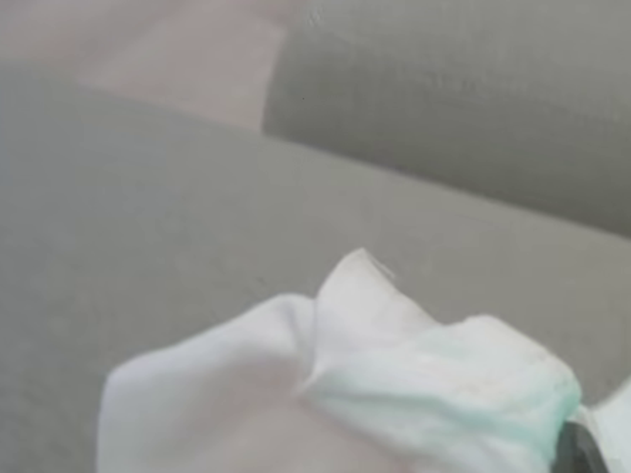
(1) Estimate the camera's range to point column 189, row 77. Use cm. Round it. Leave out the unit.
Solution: 111
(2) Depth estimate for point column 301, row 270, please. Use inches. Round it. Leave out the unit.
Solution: 9
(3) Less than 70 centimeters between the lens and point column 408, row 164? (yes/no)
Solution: yes
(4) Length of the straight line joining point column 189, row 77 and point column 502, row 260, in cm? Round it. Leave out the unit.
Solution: 92
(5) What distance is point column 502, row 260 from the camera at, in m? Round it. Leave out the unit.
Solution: 0.25
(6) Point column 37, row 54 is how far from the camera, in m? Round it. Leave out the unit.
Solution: 1.16
